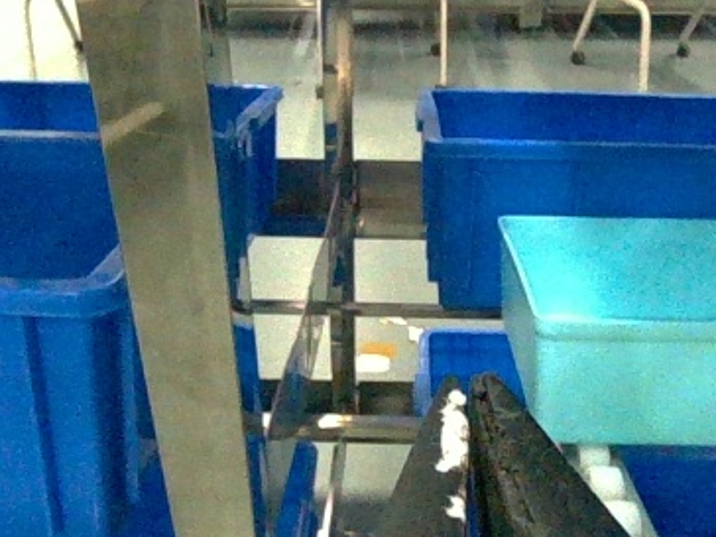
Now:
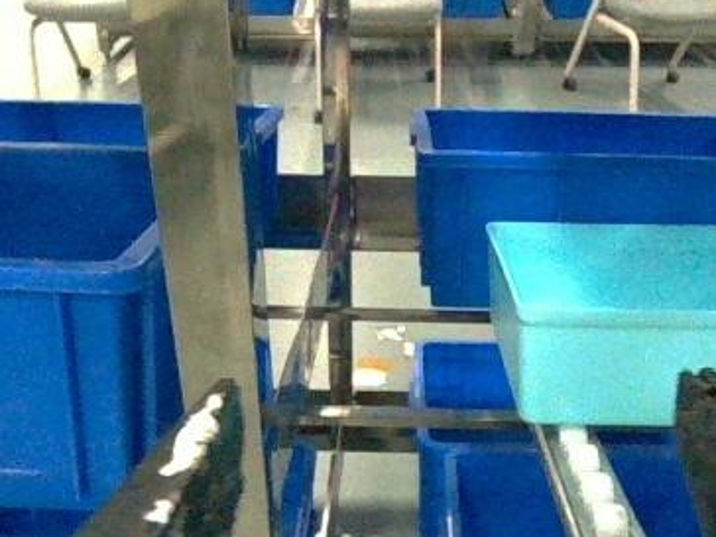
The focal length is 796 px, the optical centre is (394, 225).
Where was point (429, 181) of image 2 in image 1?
[436, 172]
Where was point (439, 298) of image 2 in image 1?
[447, 296]
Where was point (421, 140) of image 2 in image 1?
[428, 126]
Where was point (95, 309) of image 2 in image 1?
[63, 334]
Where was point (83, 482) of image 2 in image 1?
[56, 520]
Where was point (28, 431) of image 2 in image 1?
out of view
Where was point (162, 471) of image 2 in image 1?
on the gripper
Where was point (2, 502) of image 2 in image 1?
out of view
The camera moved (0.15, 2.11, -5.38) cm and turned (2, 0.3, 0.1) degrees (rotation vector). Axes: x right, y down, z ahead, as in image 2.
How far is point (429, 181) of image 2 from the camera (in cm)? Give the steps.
Match in image 1: (436, 172)
Lens distortion: small
With the camera's turn undone = (436, 172) rotated by (-2, -0.3, -0.1) degrees = (432, 200)
Shift in y = 200 - 181 = 19 px
Pixels from centre = 200 - 225 = -25 px
Depth = (focal length * move down - pixels from centre * move ahead) / shift = (796 * 2.11 - (-25) * (-5.38)) / 19 = (1679.56 - 134.5) / 19 = 1545.06 / 19 = 81.3 cm
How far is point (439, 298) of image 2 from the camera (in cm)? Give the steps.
Match in image 1: (447, 296)
Lens distortion: small
With the camera's turn undone = (447, 296) rotated by (-2, -0.3, -0.1) degrees = (443, 324)
Shift in y = 324 - 298 = 26 px
Pixels from centre = 324 - 225 = 99 px
Depth = (focal length * move down - pixels from centre * move ahead) / shift = (796 * 2.11 - 99 * (-5.38)) / 26 = (1679.56 - (-532.62)) / 26 = 2212.18 / 26 = 85.1 cm
